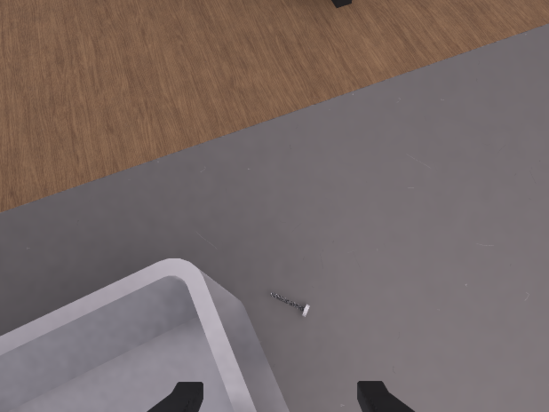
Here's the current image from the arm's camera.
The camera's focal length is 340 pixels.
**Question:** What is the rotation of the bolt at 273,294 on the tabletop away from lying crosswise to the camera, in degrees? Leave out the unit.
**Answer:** 26

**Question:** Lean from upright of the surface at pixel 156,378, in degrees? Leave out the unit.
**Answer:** 90

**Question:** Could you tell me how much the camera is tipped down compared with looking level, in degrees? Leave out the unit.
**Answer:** 68

